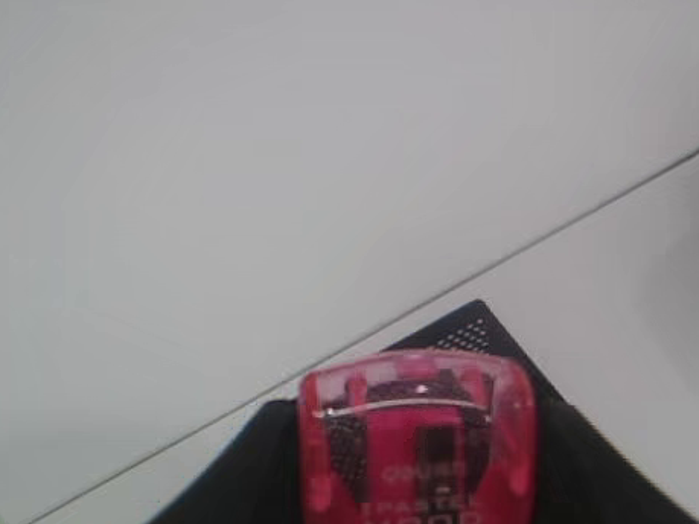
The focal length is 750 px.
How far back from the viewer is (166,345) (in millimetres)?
360

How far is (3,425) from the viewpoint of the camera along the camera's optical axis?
35.3cm

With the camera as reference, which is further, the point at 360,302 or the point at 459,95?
the point at 459,95

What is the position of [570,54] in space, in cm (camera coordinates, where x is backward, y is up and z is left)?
(-42.7, 12.1, -12.8)

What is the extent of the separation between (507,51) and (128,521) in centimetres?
32.4

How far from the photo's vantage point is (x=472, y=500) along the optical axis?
109mm

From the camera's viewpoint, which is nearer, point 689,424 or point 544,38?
point 689,424

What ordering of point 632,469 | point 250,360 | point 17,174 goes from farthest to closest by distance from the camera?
point 17,174, point 250,360, point 632,469

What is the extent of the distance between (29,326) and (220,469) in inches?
12.97

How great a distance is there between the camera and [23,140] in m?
0.512

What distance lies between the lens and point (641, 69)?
40.2 cm

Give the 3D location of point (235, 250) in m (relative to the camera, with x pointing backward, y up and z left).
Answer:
(-0.391, 0.006, 0.058)

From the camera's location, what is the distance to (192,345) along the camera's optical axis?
0.356 m

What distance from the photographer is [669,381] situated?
0.920 feet

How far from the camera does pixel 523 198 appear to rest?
36.2 centimetres

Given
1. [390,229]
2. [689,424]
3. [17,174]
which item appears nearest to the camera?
[689,424]

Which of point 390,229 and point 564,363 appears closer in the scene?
point 564,363

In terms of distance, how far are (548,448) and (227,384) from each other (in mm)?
248

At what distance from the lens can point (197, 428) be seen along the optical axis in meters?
0.325

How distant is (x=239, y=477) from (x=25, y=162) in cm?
45.3

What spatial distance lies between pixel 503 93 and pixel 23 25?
1.380 ft

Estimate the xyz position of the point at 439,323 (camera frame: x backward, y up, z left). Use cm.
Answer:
(-20.3, -1.7, -2.5)

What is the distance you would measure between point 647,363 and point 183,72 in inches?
14.47
